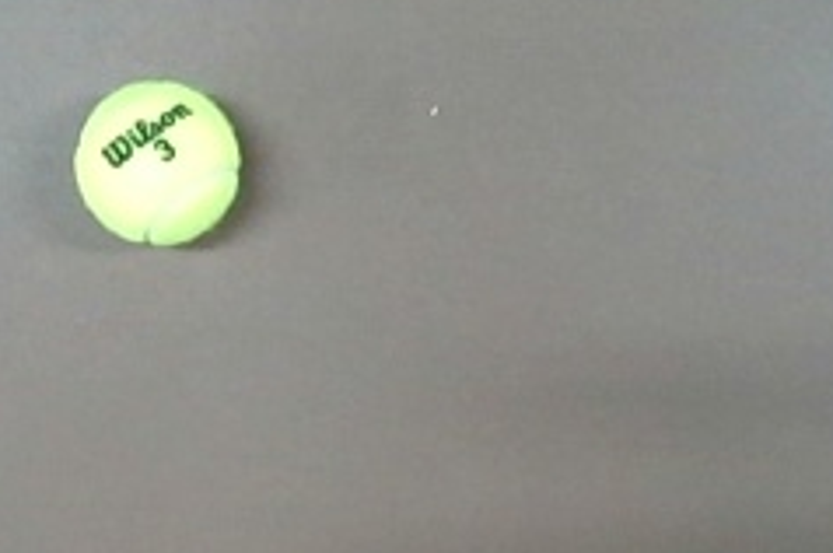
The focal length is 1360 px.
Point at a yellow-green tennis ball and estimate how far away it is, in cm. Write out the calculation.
Position in the image: (155, 152)
Edges: (75, 162), (239, 162)
Span in pixels = 239 - 75 = 164 px
True span ≈ 6.8 cm
Depth = focal length × true span / span in pixels = 1360 × 6.8 / 164 = 56.4 cm
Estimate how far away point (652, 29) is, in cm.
59.9
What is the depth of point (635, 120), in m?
0.605
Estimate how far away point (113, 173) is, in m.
0.555
